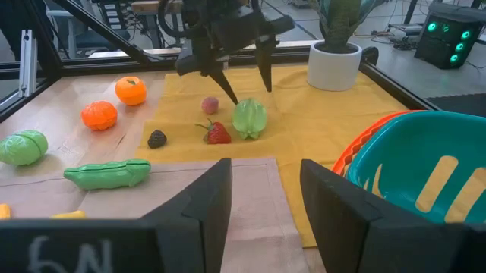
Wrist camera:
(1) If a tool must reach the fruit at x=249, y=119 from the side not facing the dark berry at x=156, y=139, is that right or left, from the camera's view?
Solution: right
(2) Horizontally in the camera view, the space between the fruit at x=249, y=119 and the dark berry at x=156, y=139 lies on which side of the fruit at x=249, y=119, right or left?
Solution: left
